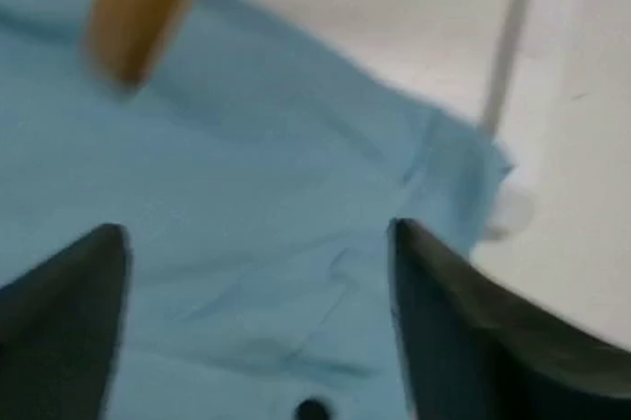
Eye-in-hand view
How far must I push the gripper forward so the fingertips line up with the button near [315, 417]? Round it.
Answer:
5 cm
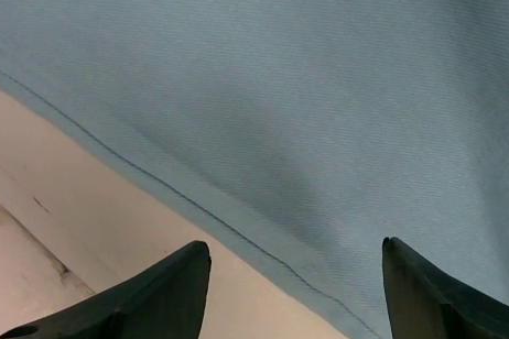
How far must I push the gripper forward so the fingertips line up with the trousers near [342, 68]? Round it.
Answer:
8 cm
